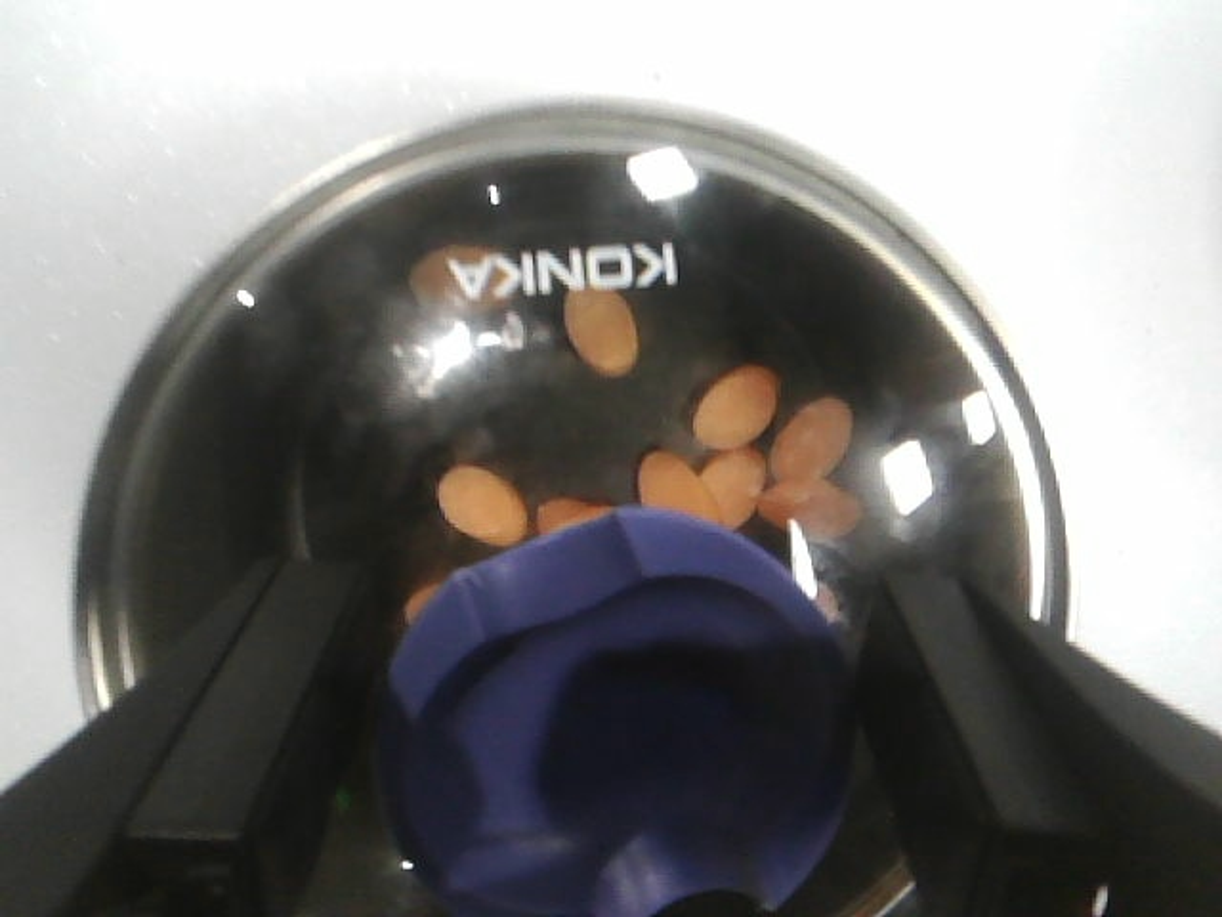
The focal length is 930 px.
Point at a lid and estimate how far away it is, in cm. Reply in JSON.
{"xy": [541, 319], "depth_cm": 23.2}
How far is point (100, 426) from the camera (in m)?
0.243
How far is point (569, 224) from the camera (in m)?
0.226
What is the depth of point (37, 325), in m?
0.239
